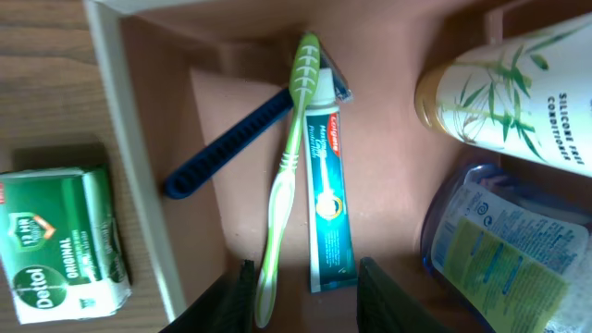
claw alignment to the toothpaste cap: right by 1.5 centimetres and up by 3.3 centimetres
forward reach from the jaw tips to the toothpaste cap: 9.5 centimetres
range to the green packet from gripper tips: 14.3 centimetres
